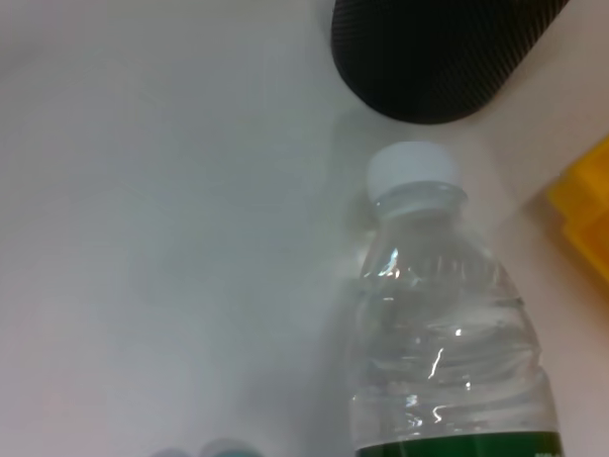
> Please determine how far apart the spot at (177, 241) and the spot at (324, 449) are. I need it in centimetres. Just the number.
9.7
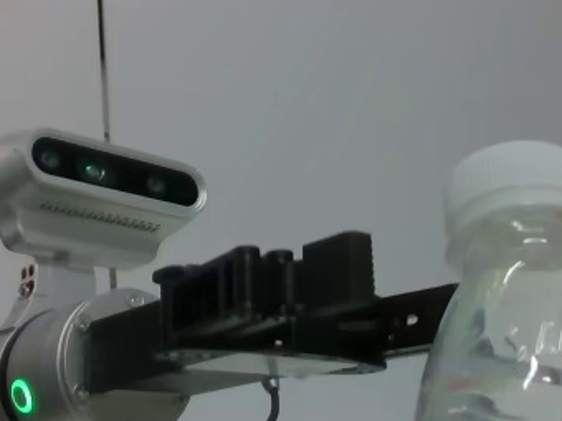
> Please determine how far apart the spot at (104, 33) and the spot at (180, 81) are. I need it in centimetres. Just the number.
6.6
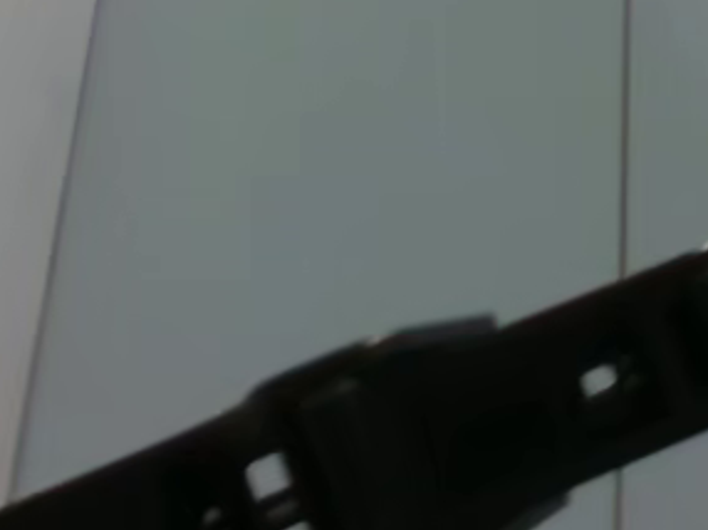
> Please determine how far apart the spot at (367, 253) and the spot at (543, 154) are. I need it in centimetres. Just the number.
10.2
